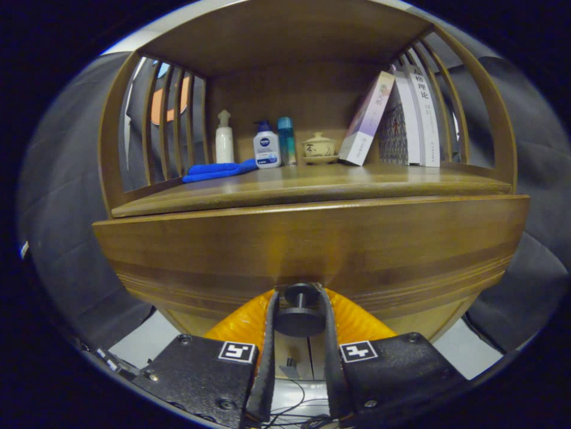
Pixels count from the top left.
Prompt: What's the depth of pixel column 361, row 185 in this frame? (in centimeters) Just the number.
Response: 12.7

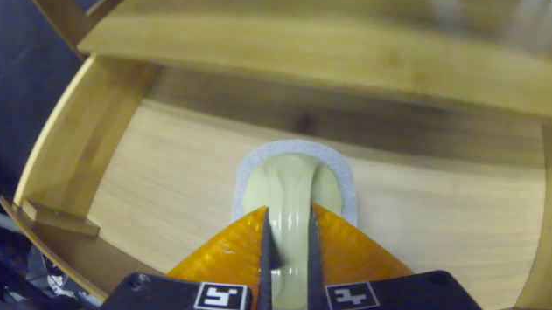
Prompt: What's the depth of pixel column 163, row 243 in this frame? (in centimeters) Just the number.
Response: 28.0

